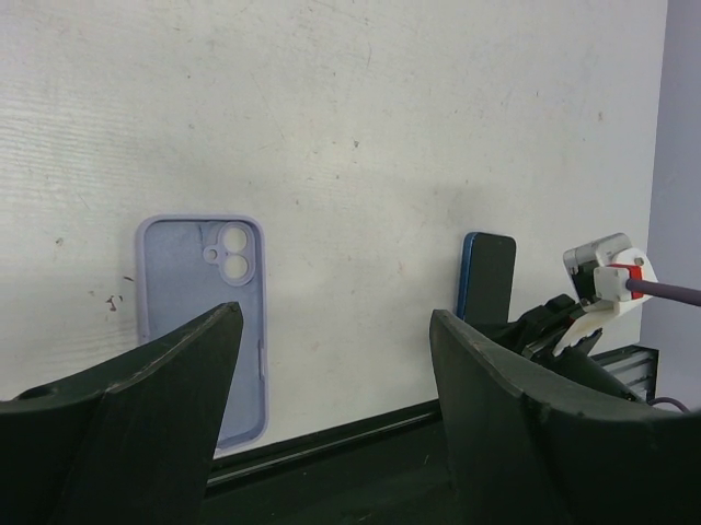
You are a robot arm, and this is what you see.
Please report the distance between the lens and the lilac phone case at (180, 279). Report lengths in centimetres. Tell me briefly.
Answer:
The lilac phone case at (180, 279) sits about 26.0 cm away.
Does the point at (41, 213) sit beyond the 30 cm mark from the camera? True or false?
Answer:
False.
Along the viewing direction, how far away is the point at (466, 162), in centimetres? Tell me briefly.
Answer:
Looks like 40.2 cm.
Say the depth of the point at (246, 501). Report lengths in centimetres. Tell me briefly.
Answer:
I'd say 29.9 cm.
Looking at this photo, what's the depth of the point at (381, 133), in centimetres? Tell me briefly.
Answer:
The depth is 34.2 cm.
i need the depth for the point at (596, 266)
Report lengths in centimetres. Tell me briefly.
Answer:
24.9 cm.
